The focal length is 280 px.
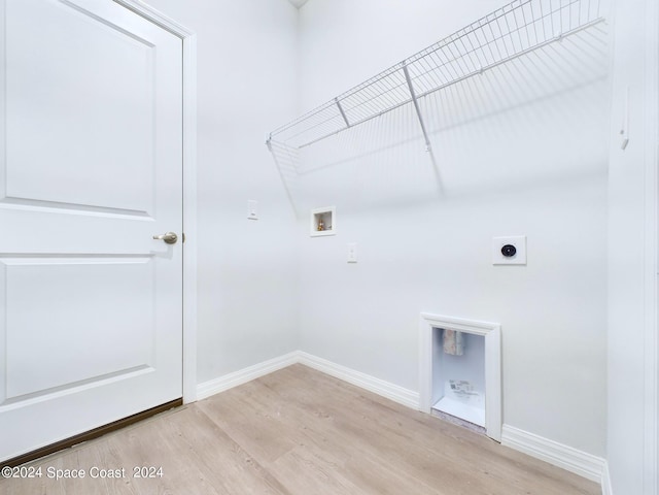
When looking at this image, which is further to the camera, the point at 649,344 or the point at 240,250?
the point at 240,250

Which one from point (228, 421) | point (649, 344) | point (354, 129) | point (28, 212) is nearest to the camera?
point (649, 344)

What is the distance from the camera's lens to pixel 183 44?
154cm

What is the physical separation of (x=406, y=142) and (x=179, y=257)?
1.40 metres

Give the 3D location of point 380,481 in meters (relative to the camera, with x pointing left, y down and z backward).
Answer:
(-0.19, 0.85, -1.00)

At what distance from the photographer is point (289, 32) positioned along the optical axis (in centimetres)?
210

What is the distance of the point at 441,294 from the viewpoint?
139 cm

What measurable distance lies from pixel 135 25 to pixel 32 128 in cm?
71

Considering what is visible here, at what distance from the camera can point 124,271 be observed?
1321mm

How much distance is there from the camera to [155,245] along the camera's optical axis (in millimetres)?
1424

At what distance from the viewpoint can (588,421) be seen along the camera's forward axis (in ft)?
3.37

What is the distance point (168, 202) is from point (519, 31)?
6.00ft

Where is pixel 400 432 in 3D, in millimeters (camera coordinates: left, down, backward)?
(-324, 850, -1266)

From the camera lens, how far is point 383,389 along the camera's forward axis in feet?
5.25

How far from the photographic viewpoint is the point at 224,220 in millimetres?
1700

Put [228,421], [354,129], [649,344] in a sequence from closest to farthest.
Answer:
[649,344]
[228,421]
[354,129]

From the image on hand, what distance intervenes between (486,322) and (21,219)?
6.50 ft

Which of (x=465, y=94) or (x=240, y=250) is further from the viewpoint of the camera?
(x=240, y=250)

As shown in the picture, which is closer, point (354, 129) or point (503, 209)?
point (503, 209)

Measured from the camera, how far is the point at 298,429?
1.29m

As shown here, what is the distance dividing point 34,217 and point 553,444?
226 centimetres

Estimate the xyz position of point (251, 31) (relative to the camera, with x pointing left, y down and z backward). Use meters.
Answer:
(0.52, -1.45, -1.85)

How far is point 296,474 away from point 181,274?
1.09 m
